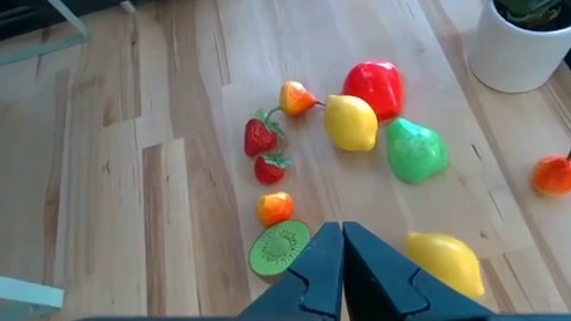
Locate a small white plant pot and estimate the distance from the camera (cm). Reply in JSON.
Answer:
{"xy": [535, 24], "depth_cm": 27.3}

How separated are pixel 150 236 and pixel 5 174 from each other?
192 mm

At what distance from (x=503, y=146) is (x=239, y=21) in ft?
0.993

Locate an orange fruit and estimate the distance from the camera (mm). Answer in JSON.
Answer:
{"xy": [557, 173], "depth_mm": 261}

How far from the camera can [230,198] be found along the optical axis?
1.113 feet

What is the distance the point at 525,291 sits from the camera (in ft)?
0.837

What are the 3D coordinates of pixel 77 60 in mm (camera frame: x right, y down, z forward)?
(-245, -117, 460)

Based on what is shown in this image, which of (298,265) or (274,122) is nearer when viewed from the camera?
(298,265)

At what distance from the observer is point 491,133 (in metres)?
0.310

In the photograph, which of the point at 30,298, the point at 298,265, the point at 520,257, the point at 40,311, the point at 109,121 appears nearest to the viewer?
the point at 298,265

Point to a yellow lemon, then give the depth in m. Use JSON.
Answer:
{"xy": [349, 122], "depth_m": 0.307}

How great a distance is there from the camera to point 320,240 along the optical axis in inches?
3.51

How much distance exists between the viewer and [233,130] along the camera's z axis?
0.370m

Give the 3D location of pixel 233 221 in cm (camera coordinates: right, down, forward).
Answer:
(-4.4, 5.3, 32.8)

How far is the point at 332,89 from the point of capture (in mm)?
365

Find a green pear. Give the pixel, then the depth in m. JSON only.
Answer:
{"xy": [416, 153], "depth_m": 0.301}

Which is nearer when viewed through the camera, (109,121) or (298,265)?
(298,265)

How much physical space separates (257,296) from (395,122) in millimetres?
186

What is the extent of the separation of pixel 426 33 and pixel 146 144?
301mm

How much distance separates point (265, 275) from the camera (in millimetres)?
266

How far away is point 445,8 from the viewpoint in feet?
1.238
